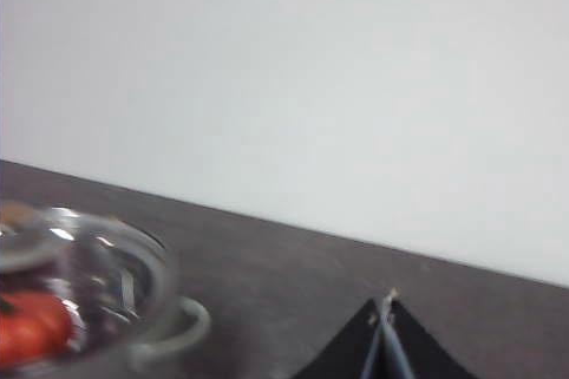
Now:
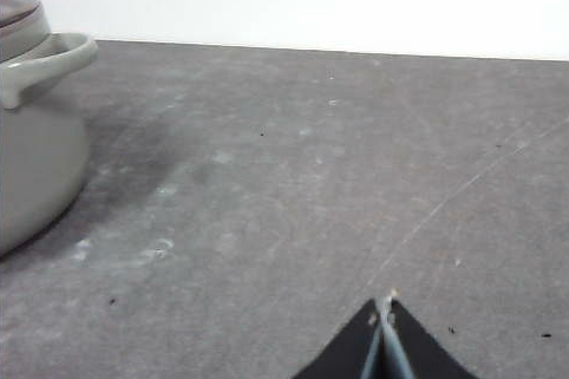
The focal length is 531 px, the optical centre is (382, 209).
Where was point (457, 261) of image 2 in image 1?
out of view
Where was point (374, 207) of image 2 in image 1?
out of view
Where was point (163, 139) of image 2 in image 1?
[237, 344]
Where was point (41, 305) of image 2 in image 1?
out of view
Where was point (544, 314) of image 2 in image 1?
out of view
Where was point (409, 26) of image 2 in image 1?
[460, 239]
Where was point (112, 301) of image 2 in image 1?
out of view
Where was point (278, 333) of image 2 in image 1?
out of view
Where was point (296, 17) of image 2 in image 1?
[365, 215]
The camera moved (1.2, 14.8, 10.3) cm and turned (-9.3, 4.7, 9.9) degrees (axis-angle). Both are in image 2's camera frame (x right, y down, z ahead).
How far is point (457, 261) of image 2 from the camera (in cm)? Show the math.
Same point in image 1: out of view, so can't triangulate
Depth ≈ 35.1 cm
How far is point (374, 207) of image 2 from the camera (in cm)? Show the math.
Same point in image 1: out of view, so can't triangulate
Depth ≈ 40.3 cm
